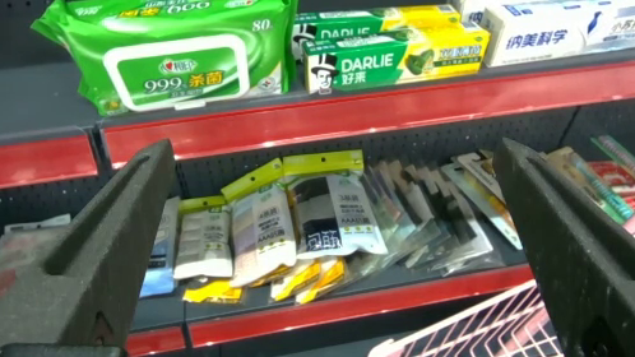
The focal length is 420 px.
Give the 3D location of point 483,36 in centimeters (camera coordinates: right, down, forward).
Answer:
(17.8, -15.3, 44.8)

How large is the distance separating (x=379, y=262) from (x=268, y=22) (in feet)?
2.04

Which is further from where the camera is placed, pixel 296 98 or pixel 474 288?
pixel 474 288

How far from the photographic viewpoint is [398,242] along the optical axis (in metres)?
0.91

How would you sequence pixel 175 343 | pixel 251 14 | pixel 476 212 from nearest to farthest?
1. pixel 251 14
2. pixel 175 343
3. pixel 476 212

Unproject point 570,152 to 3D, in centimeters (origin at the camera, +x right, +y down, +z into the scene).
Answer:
(65.3, -6.8, 109.5)

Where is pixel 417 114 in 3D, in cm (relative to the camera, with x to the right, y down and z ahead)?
(11.3, -7.3, 47.2)

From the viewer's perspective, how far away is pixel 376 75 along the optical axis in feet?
1.42

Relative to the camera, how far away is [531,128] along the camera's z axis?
3.457 feet

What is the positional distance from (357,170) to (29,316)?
0.86 metres

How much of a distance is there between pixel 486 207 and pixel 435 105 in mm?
677

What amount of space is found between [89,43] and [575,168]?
1.12 meters

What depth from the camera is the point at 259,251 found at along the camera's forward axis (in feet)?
2.59

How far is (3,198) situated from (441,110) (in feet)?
2.67

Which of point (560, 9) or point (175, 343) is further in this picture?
point (175, 343)

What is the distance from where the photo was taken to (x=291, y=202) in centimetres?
85.6

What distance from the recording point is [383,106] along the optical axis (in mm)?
453

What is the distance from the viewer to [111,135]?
387 millimetres

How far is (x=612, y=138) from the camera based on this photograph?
1.15m

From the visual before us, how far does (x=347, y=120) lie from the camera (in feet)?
1.47

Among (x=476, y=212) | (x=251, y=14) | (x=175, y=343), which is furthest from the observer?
(x=476, y=212)

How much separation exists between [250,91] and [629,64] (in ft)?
1.50
